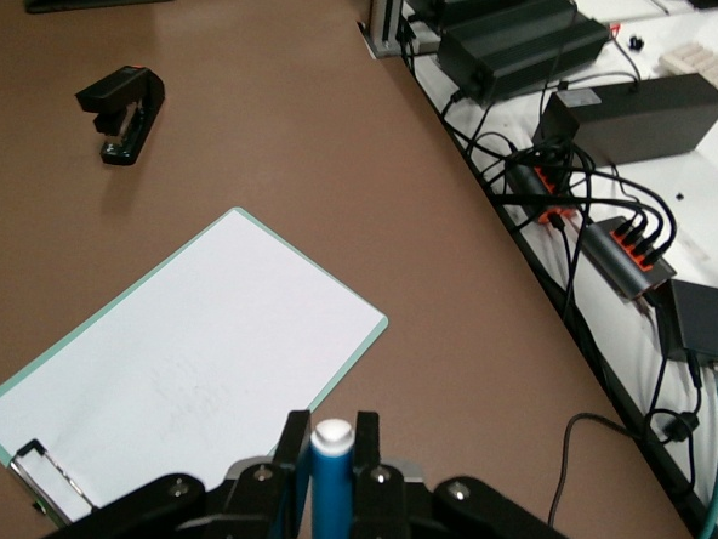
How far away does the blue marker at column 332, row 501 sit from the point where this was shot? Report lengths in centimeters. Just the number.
14.4
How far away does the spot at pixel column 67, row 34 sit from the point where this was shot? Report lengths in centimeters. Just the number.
68.1
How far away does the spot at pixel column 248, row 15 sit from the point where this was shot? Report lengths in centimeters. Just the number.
74.3
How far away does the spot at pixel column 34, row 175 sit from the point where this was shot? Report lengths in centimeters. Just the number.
53.9
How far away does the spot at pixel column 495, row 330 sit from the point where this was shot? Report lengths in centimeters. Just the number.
47.6
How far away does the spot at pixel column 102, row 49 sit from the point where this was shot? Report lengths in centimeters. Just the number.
67.0
